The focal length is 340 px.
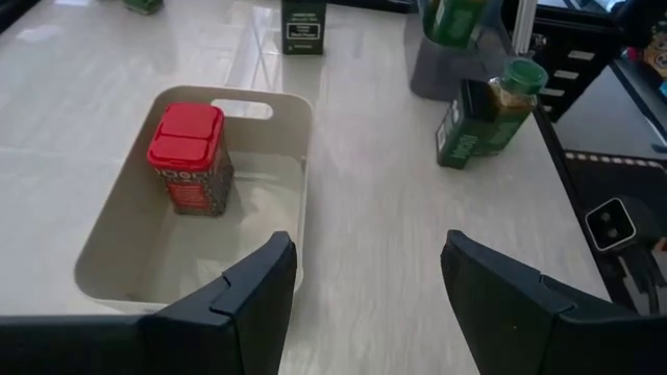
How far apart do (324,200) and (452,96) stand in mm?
242

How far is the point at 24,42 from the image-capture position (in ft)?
1.435

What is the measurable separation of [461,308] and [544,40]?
696mm

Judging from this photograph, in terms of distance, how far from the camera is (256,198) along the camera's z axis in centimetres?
34.2

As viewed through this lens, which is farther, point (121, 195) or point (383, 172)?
point (383, 172)

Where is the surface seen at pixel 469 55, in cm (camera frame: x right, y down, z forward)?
(16.5, -16.8, 41.4)

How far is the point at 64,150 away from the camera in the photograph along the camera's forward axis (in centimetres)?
34.9

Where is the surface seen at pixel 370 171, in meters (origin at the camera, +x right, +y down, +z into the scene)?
(0.039, -0.023, 0.382)

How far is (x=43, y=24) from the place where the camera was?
1.517 ft

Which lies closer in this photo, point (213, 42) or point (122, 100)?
point (122, 100)

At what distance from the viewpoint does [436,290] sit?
310mm

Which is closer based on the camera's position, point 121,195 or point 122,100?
point 121,195

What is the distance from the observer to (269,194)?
347mm

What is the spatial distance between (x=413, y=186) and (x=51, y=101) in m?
0.427

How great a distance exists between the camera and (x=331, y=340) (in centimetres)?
27.5

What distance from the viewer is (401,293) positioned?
30.5 cm

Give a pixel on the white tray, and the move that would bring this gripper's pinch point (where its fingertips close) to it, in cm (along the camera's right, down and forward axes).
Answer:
(297,167), offset (-5.3, -4.6, 26.2)

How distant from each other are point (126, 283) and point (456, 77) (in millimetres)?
418
